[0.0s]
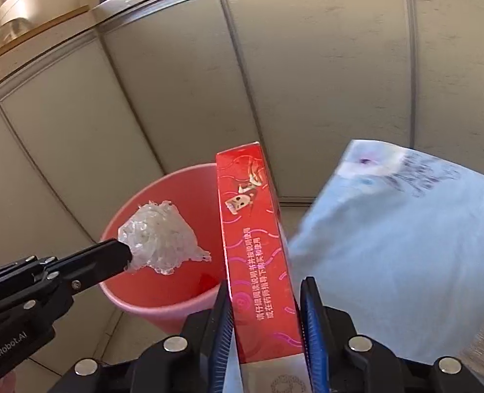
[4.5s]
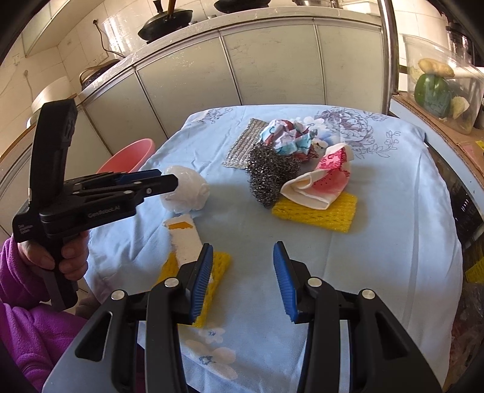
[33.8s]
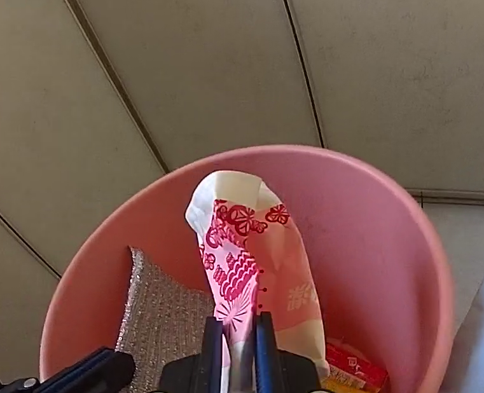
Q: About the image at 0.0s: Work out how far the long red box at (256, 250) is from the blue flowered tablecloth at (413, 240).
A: ~7.7 in.
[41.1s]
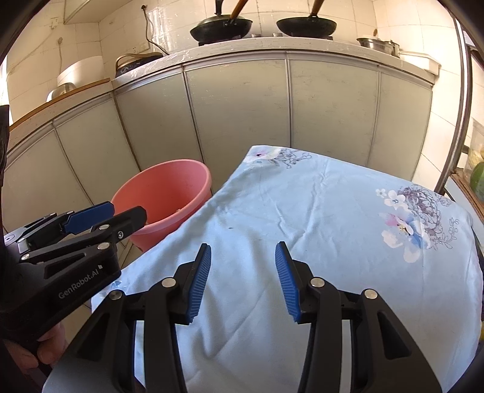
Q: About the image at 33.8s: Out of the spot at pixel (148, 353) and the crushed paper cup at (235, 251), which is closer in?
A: The crushed paper cup at (235, 251).
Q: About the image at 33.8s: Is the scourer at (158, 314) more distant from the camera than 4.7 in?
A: Yes.
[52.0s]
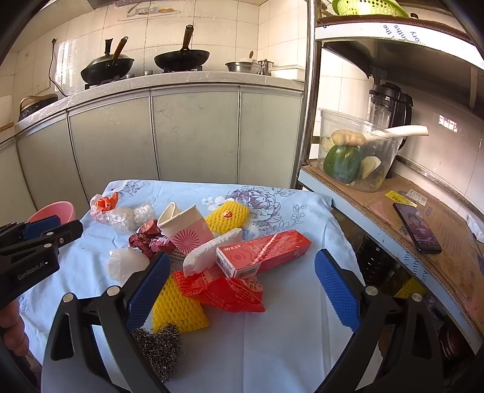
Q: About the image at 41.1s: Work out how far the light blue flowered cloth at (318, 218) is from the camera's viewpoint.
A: ~9.8 in.
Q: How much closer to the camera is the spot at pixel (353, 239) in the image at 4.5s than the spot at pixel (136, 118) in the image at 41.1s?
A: 21.8 in.
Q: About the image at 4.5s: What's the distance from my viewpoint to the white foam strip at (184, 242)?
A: ~6.7 in.
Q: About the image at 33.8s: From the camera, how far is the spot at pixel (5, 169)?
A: ~20.8 in.
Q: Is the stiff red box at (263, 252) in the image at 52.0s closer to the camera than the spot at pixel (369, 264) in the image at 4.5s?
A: No.
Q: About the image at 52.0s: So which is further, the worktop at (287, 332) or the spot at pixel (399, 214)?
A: The spot at pixel (399, 214).
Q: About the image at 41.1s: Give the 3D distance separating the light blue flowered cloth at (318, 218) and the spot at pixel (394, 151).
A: ~32.3 in.
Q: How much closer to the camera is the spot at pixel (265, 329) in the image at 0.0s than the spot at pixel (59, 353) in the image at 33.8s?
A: 3.8 in.
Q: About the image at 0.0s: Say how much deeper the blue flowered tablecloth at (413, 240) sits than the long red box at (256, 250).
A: ~4.9 in.
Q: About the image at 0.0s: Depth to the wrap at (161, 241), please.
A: ~6.6 in.
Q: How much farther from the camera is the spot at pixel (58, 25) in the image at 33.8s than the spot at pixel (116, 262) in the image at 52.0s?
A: 17.2 in.
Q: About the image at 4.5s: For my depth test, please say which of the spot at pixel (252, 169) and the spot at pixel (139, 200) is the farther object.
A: The spot at pixel (252, 169).
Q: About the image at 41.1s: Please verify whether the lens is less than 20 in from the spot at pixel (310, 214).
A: Yes.
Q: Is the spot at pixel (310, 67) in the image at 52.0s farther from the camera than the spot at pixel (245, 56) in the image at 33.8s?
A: No.
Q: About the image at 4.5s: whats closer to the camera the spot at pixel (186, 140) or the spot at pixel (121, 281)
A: The spot at pixel (121, 281).
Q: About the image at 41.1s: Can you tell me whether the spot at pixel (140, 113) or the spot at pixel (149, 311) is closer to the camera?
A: The spot at pixel (149, 311).
